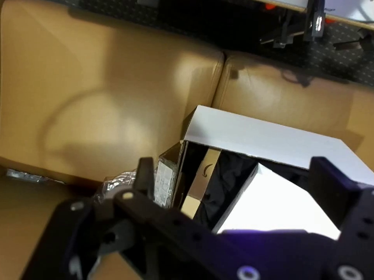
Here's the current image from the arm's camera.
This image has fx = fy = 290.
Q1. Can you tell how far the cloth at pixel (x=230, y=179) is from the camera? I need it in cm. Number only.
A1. 62.1

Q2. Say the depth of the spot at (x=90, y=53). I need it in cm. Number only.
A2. 73.1

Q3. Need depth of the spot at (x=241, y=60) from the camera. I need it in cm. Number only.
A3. 79.1

